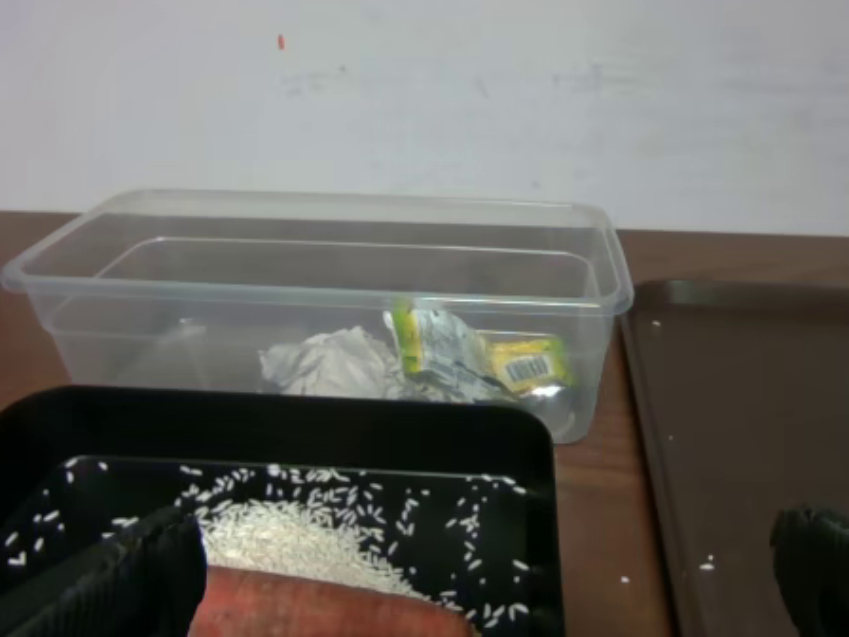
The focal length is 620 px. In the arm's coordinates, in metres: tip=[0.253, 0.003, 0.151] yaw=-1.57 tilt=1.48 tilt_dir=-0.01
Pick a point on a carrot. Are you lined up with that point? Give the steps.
Carrot: pixel (332, 609)
Spot straight below the gripper: below the picture
Error right in the picture ≈ -0.052 m
Error up in the picture ≈ 0.079 m
Picture right, in the arm's axes = (cos(yaw), sin(yaw)) = (cos(-1.57), sin(-1.57)) = (0.001, -1.000)
Picture up, in the arm's axes = (-sin(yaw), cos(yaw)) = (1.000, 0.001)
Move = error right * picture right + error up * picture up = -0.052 * (0.001, -1.000) + 0.079 * (1.000, 0.001) = (0.079, 0.052) m
Goal = tip + move = (0.253, 0.003) + (0.079, 0.052) = (0.332, 0.055) m
Length of the move = sqrt(0.079^2 + 0.052^2) = 0.095 m
Lined up (within 0.02 m)? 0.095 >= 0.02, so no
